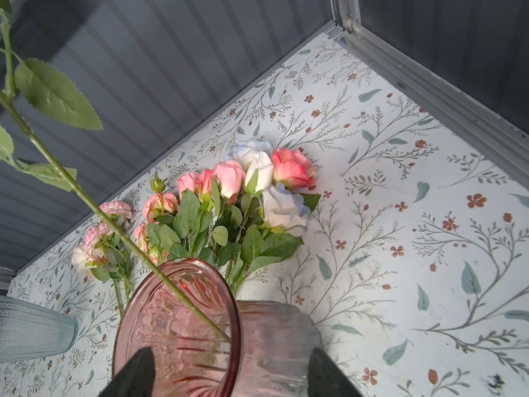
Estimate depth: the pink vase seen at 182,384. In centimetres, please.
~17.6 centimetres.
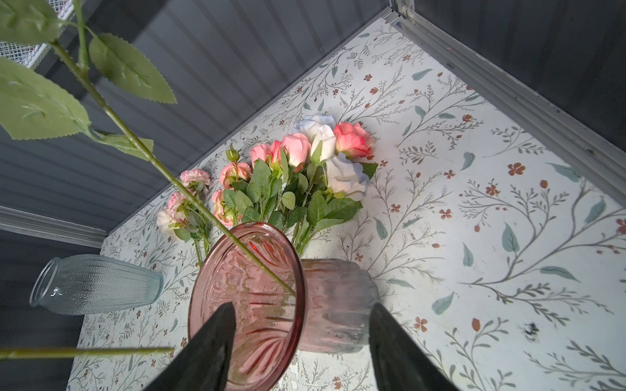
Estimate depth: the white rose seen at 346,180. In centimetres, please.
~32.8 centimetres.
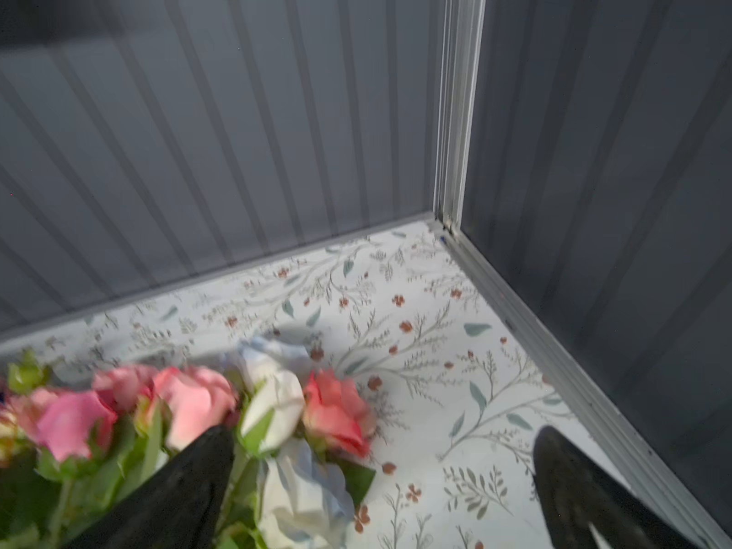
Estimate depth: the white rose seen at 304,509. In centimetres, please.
~19.9 centimetres.
